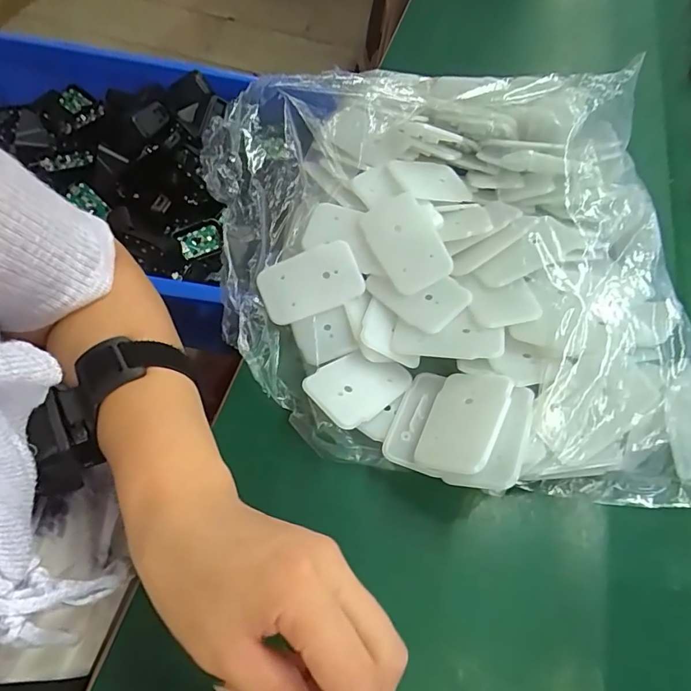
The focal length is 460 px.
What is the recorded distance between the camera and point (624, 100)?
33.5 centimetres

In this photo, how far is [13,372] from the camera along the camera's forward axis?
19.4cm

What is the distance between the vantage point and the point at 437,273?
307mm

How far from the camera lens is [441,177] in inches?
14.12

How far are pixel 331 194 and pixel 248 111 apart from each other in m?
0.078

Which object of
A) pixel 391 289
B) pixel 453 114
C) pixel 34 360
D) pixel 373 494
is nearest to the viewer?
pixel 34 360

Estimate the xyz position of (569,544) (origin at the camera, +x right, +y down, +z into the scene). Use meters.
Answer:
(0.128, 0.114, 0.263)

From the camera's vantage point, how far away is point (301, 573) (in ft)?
0.553

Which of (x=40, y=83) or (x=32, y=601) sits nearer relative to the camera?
(x=32, y=601)

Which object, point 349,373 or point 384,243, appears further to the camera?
point 384,243

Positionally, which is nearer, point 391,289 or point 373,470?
point 373,470

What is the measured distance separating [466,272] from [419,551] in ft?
0.588

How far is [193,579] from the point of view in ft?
0.577

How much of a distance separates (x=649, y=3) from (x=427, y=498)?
0.830 meters

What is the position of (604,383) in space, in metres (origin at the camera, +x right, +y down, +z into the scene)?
(0.143, 0.021, 0.254)

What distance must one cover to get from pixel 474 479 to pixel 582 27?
80.3 centimetres

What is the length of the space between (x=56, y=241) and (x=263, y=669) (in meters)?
0.226

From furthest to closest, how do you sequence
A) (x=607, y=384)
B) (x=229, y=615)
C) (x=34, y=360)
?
(x=607, y=384) → (x=34, y=360) → (x=229, y=615)

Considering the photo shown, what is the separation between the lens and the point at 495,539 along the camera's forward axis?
26.9 centimetres

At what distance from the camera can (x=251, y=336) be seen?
0.985ft

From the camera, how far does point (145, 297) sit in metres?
0.299

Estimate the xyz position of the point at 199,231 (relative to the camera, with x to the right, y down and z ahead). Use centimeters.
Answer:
(-17.8, -13.9, 55.9)

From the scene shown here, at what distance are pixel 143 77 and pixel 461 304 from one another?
0.609 m
